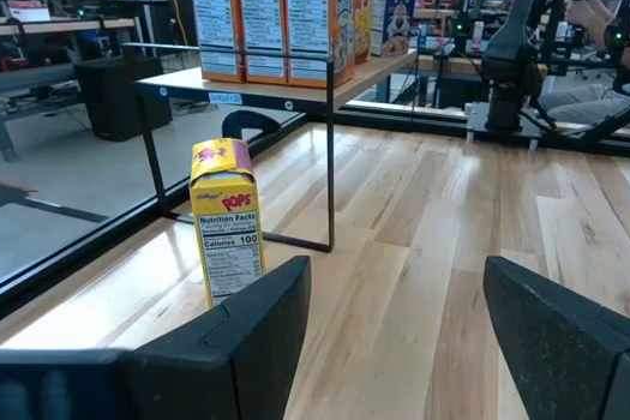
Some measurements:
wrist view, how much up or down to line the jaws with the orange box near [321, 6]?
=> up: 4.0 in
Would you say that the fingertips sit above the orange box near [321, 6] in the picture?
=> no
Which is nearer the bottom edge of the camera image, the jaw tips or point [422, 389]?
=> point [422, 389]
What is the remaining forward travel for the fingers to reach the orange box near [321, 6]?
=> 10.2 in
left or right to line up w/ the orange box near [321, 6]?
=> left
